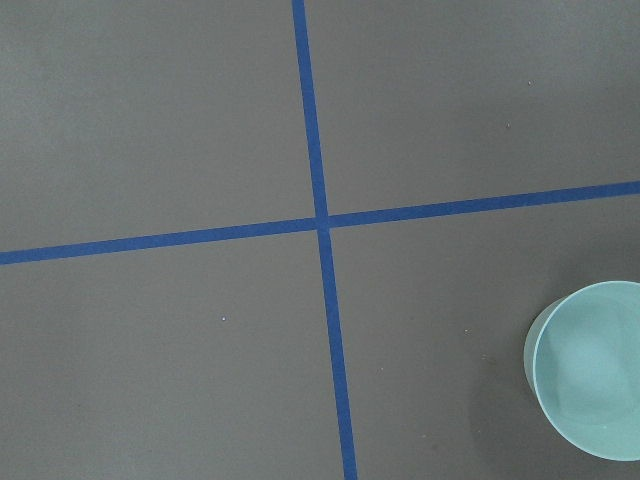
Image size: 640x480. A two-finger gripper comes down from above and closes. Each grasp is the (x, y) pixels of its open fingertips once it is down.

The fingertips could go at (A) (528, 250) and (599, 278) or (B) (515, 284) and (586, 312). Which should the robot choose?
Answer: B

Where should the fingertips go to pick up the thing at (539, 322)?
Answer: [[507, 325], [546, 340]]

